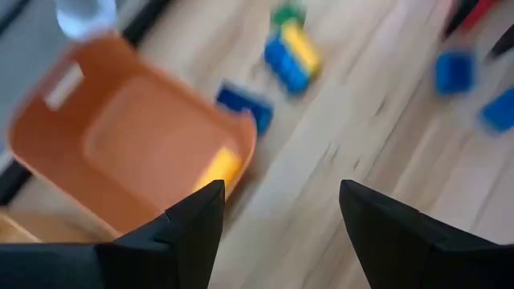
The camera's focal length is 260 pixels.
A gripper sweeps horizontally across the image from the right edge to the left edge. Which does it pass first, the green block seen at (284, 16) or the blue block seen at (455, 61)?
The blue block
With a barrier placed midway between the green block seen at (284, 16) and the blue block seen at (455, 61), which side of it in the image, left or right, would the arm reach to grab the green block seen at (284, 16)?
Left
